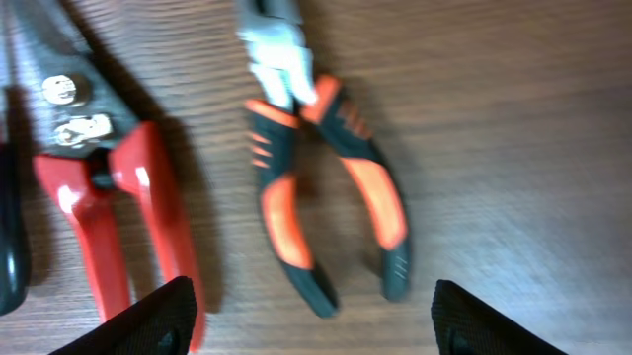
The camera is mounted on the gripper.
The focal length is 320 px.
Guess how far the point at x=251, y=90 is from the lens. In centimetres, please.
about 12.5 cm
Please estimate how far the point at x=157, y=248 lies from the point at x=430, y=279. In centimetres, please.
about 11.6 cm
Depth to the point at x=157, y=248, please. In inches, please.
about 4.9 in
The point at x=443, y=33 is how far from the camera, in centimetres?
about 11.6 cm
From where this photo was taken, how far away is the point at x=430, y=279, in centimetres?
about 14.2 cm
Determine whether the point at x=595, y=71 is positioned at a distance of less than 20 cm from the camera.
yep
